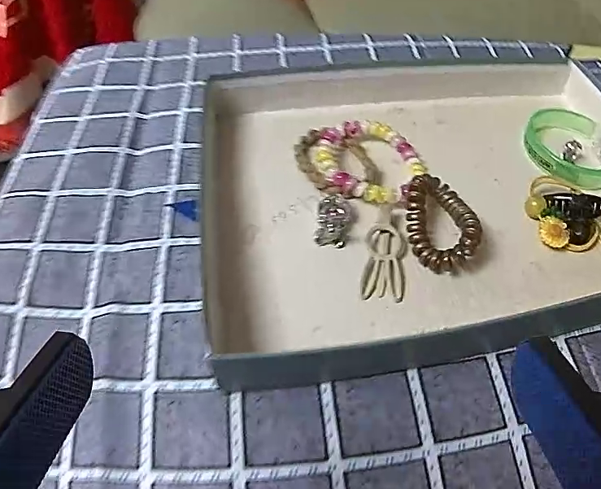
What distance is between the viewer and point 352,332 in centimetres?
23.2

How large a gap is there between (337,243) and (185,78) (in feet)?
0.714

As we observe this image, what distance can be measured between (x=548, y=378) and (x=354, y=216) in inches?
7.64

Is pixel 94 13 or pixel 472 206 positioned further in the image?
pixel 94 13

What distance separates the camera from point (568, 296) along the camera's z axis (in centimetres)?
24.0

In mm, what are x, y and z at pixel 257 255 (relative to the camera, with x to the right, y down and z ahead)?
(-22, 6, 262)

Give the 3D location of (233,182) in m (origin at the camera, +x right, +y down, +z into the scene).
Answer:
(-0.040, -0.037, 0.298)

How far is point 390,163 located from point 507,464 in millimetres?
192

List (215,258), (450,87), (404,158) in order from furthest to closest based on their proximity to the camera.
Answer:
(450,87)
(404,158)
(215,258)

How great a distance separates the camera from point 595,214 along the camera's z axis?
0.851 ft

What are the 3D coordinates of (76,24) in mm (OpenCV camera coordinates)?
(-384, -364, 732)

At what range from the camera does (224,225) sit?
0.273 meters

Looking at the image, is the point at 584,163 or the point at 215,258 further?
the point at 584,163

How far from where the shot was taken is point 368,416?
208mm

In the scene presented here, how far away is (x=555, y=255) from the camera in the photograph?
0.257 metres

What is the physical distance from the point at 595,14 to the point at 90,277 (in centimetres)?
86.3

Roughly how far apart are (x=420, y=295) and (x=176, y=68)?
28.7 centimetres

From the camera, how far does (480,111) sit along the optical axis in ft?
1.138

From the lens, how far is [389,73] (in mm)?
338

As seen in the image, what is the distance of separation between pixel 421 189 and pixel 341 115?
107 mm

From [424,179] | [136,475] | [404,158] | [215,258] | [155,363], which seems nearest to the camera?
[136,475]

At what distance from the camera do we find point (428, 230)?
27.0 cm
